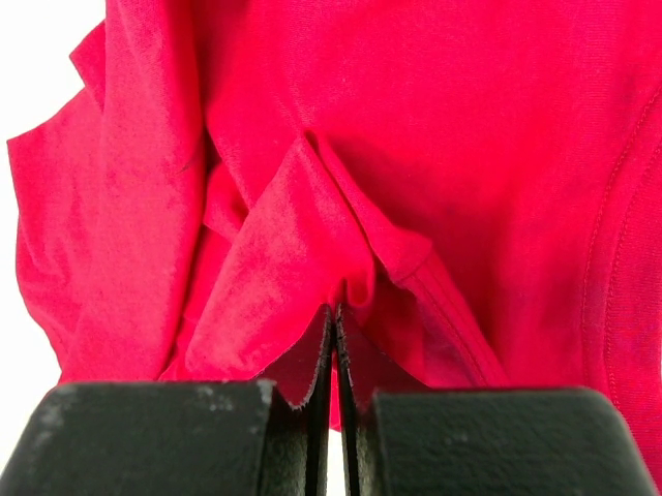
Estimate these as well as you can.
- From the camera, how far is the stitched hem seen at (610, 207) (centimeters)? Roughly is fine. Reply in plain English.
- Along the camera's viewing axis, the stitched hem seen at (610, 207) is 13 cm out.
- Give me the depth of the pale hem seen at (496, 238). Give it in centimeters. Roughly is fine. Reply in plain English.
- No pale hem in view, so I can't say.
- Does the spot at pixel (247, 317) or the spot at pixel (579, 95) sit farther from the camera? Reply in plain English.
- As for the spot at pixel (247, 317) and the spot at pixel (579, 95), the farther away is the spot at pixel (247, 317).
